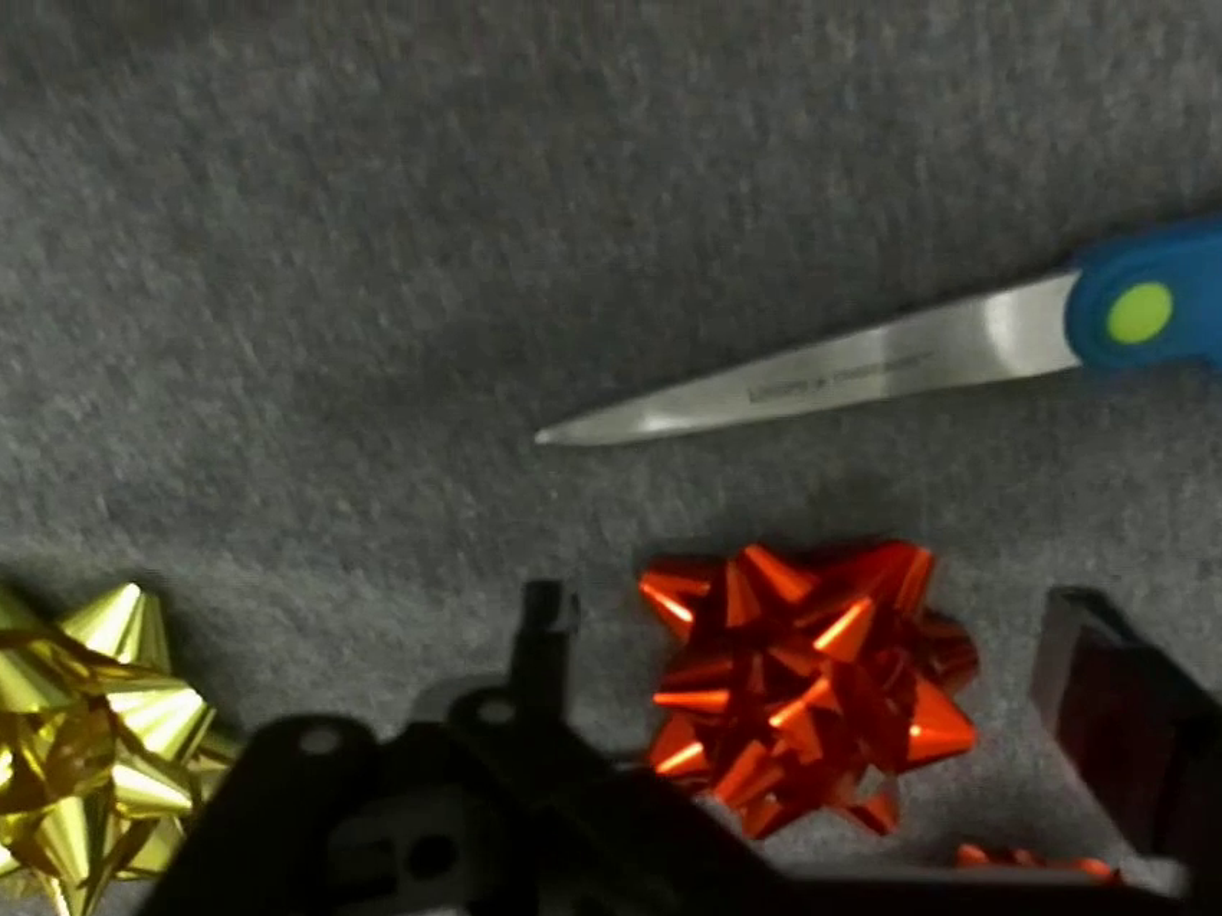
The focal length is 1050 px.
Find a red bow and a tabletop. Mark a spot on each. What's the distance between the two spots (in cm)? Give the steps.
Red bow: pixel (812, 690), depth ≈ 17.5 cm
Tabletop: pixel (283, 361), depth ≈ 16.9 cm
Offset in the image plane ≈ 10.1 cm
Depth offset = 17.5 - 16.9 = 0.6 cm
Distance = sqrt(offset in the image plane^2 + depth offset^2) = sqrt(10.1^2 + 0.6^2) = 10.1 cm
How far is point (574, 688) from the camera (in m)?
0.21
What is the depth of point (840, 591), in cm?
17.6
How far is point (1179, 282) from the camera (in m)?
0.16
